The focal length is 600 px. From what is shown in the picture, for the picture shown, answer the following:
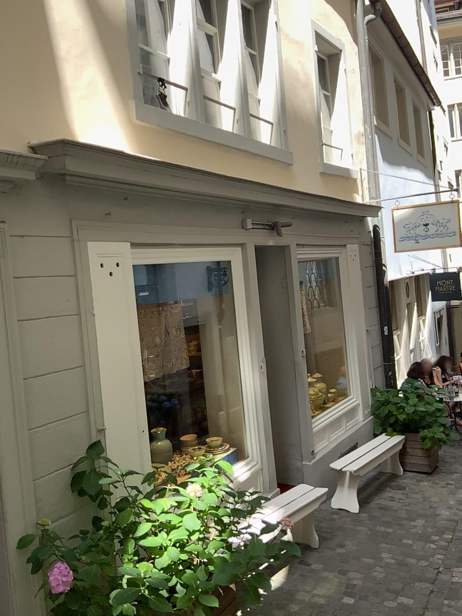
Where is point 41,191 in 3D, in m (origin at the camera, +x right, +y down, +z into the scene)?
(-1.05, -0.64, 3.28)

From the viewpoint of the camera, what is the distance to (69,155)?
3.32 m

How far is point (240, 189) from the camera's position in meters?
4.74

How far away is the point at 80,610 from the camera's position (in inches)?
116

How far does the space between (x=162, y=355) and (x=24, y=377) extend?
1.92m

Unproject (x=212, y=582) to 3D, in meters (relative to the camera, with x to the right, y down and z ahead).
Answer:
(-0.09, 1.31, 2.88)

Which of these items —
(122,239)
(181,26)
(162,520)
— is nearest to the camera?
(162,520)

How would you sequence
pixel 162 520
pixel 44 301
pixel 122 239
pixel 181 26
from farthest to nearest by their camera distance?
pixel 181 26 → pixel 122 239 → pixel 44 301 → pixel 162 520

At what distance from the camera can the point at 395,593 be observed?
424 centimetres

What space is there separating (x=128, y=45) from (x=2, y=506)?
2973 millimetres

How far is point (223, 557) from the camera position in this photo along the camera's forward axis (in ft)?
9.59

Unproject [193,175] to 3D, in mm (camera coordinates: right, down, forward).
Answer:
(-269, -942, 4218)

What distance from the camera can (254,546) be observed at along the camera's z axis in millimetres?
2991

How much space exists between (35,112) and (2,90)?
227 mm

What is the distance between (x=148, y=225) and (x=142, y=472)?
1.65 meters

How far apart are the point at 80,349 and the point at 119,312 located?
0.37 metres

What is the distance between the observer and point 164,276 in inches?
177

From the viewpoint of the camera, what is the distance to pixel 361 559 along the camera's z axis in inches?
189

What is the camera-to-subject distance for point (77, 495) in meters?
3.41

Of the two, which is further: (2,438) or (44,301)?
(44,301)

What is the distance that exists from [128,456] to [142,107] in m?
2.39

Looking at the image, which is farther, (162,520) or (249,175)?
(249,175)
